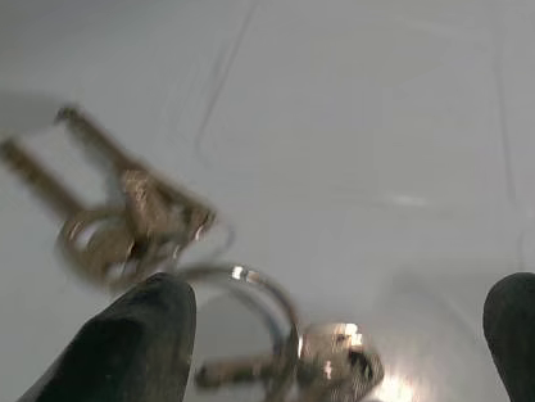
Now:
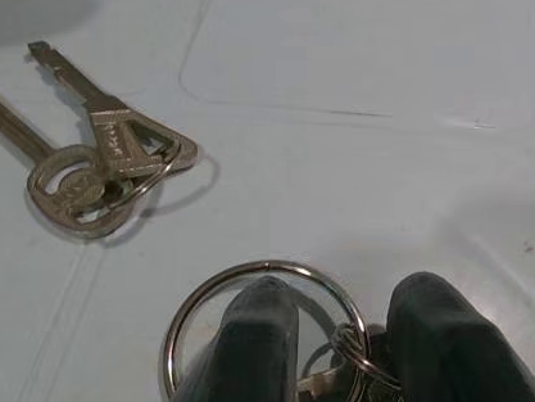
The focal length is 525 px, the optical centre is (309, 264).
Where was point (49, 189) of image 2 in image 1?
[80, 243]
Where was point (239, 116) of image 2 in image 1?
[249, 185]
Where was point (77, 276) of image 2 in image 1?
hidden
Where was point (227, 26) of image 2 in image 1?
[236, 103]
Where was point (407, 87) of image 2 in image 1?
[392, 167]
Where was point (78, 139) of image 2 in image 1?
[106, 198]
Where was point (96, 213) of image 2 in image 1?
[123, 267]
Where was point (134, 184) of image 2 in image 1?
[158, 243]
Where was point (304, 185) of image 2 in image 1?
[308, 249]
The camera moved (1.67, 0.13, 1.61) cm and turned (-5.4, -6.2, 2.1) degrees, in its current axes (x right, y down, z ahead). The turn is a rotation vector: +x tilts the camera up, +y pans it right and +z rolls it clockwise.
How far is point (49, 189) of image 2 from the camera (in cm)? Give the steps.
Same point in image 1: (80, 243)
Lens distortion: small
Without the rotation = (80, 243) rotated by (5.4, 6.2, -2.1) degrees = (142, 202)
Shift in x = 142 − 49 = 93 px
Pixels from centre = 142 − 309 = -167 px
Depth = (focal length × move right − pixels from centre × move ahead) ÷ shift = (525 × 1.67 − (-167) × 1.61) ÷ 93 = (876.75 − (-268.87)) ÷ 93 = 1145.62 ÷ 93 = 12.3 cm
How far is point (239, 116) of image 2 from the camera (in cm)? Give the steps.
Same point in image 1: (249, 185)
Lens distortion: small
Without the rotation = (249, 185) rotated by (5.4, 6.2, -2.1) degrees = (302, 135)
Shift in x = 302 − 239 = 63 px
Pixels from centre = 302 − 309 = -7 px
Depth = (focal length × move right − pixels from centre × move ahead) ÷ shift = (525 × 1.67 − (-7) × 1.61) ÷ 63 = (876.75 − (-11.27)) ÷ 63 = 888.02 ÷ 63 = 14.1 cm
